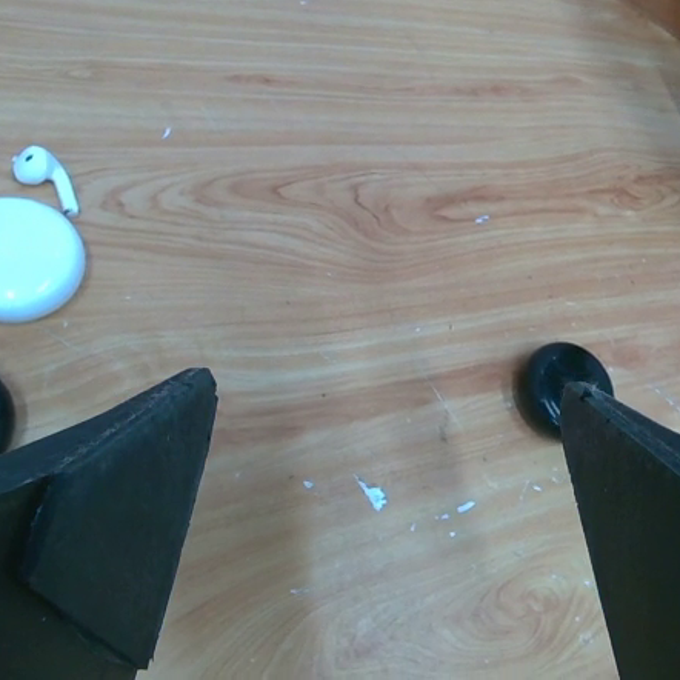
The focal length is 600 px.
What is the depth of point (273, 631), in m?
0.22
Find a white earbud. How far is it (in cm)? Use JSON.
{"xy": [36, 165], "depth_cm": 24.5}
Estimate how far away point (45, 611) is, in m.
0.08
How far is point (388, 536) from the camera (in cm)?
24.5
